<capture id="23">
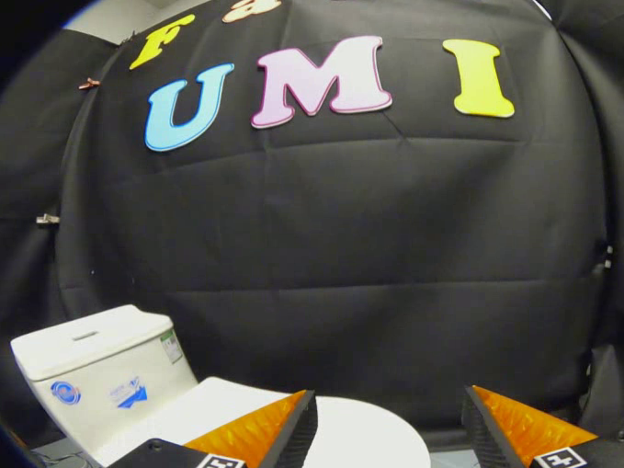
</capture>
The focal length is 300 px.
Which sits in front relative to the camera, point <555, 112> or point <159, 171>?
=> point <555, 112>
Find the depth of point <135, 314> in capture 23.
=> 57.3 centimeters
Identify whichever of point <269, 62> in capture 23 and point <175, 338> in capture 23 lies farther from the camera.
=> point <269, 62> in capture 23
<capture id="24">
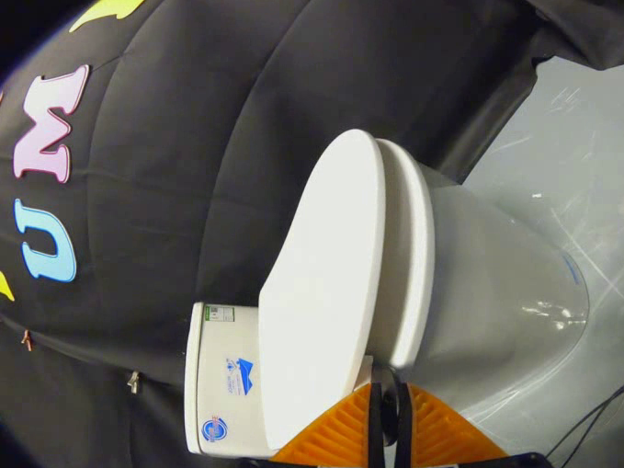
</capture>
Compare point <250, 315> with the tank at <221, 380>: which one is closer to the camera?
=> the tank at <221, 380>
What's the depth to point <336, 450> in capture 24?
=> 7.7 centimeters
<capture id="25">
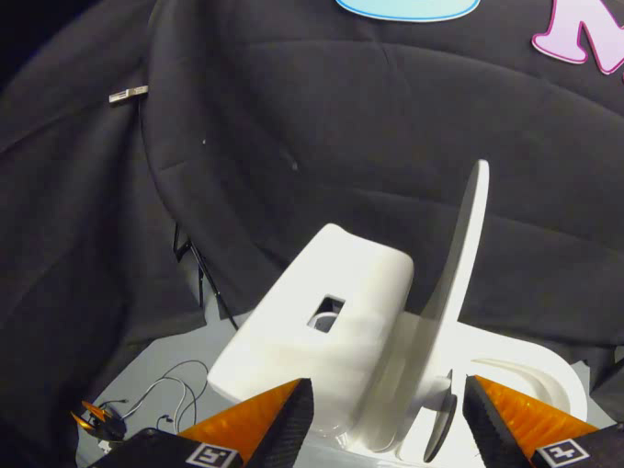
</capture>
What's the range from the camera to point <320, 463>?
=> 58.2 centimeters
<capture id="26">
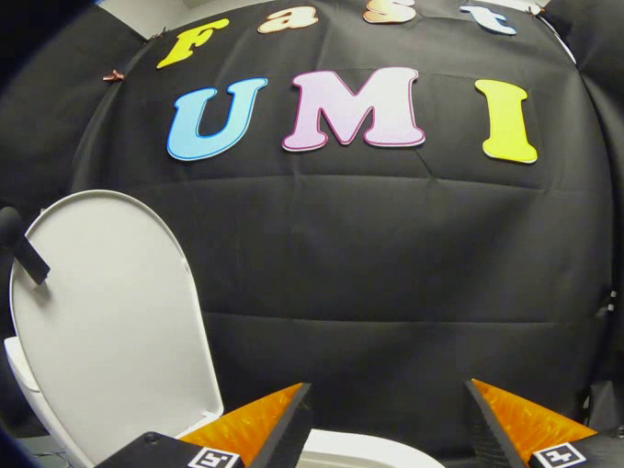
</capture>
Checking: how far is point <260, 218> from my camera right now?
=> 74.3 centimeters
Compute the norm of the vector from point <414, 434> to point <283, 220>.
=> 71.4 centimeters
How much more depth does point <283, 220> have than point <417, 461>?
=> 43.6 centimeters
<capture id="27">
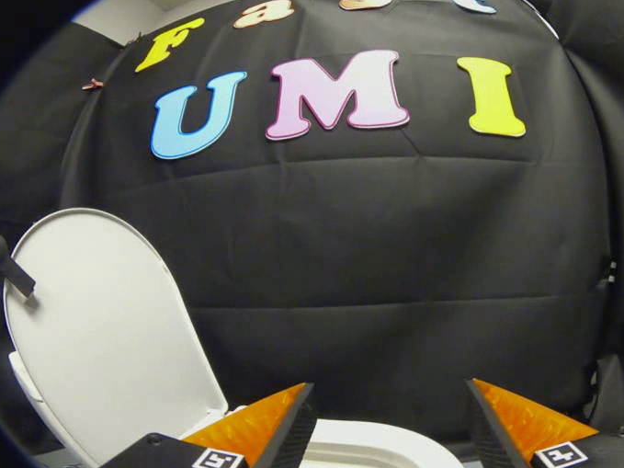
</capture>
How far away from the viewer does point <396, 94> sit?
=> 66.8 centimeters
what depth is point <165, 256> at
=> 77.6 centimeters
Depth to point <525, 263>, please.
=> 58.6 centimeters
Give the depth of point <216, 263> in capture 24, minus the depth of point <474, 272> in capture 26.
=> 22.0 centimeters
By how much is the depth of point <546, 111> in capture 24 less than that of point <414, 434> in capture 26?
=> 8.2 centimeters
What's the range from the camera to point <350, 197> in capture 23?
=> 68.4 centimeters
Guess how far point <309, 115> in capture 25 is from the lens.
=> 63.6 centimeters
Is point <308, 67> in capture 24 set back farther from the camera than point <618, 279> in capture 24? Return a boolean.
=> true
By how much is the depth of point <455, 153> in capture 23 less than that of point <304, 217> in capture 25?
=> 19.8 centimeters
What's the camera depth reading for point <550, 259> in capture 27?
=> 57.0 centimeters
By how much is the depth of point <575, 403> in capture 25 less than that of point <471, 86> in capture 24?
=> 24.0 centimeters
